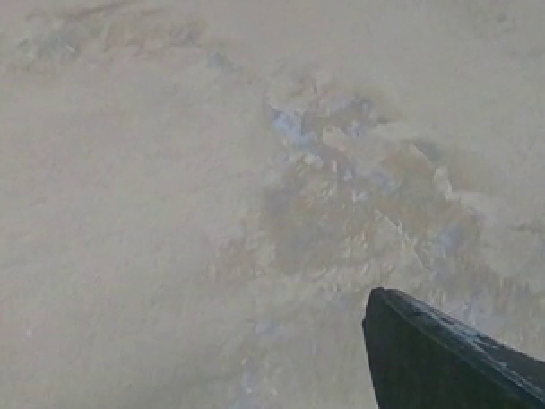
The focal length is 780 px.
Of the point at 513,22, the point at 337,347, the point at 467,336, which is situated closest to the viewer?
the point at 467,336

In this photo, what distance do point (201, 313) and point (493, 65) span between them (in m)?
0.171

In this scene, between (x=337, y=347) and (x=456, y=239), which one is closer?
(x=337, y=347)

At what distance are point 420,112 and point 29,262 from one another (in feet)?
0.540

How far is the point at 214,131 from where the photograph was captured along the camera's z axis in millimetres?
307

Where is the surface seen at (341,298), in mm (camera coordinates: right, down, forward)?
(22, 31, 269)

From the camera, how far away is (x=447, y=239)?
0.287m

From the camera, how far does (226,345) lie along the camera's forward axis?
0.253m

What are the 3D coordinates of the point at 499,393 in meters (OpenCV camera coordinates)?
(0.026, 0.023, 0.099)

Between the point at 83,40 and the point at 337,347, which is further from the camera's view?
the point at 83,40

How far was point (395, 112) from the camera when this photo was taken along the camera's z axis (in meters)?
0.322

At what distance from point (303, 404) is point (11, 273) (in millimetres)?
107

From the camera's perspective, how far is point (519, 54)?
1.145 ft

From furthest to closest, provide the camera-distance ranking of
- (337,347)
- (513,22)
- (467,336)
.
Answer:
(513,22) > (337,347) > (467,336)

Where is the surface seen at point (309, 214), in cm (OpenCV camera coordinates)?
(1.2, 0.3, 28.8)

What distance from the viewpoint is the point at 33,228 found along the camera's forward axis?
0.892 feet

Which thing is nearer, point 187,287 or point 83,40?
point 187,287

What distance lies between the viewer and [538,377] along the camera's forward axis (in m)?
0.106

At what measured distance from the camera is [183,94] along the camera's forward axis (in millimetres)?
318

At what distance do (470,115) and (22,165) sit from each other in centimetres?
17.8

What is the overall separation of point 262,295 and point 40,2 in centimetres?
17.9

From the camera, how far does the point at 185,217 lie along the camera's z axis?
282 mm

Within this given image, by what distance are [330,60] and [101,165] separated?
11.1 cm
